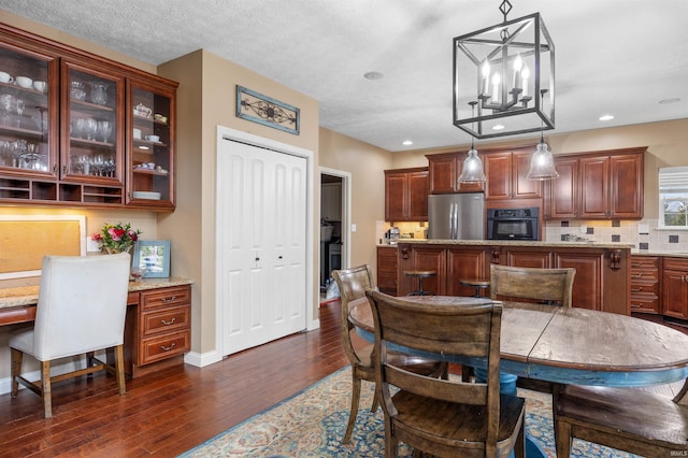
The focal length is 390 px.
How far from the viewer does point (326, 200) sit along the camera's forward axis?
7996 millimetres

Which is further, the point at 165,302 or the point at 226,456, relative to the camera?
the point at 165,302

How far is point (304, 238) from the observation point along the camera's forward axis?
439 centimetres

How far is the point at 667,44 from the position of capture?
312cm

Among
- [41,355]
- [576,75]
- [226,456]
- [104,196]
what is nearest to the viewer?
[226,456]

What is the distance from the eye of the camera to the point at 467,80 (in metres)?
3.91

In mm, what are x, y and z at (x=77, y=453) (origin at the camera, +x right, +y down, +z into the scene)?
(-1379, 1161, 1995)

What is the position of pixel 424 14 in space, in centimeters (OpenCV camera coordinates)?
(55, -149, 267)

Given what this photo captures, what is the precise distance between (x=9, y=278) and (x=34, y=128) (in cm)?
109

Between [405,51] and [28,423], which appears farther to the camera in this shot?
[405,51]

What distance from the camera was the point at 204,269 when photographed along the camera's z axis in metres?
3.28

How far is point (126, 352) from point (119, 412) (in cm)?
73

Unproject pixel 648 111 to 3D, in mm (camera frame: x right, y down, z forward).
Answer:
(3911, -1511, 4941)

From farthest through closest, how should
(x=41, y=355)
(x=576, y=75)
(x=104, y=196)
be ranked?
1. (x=576, y=75)
2. (x=104, y=196)
3. (x=41, y=355)

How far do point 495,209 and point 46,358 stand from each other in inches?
230

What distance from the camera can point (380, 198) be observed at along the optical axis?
23.6 feet

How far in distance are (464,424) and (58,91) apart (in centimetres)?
330

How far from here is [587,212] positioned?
5590mm

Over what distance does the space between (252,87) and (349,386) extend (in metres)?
2.81

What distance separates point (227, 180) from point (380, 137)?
3.47m

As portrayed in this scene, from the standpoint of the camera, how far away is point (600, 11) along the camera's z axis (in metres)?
2.64

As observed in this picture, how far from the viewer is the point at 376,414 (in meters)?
2.39
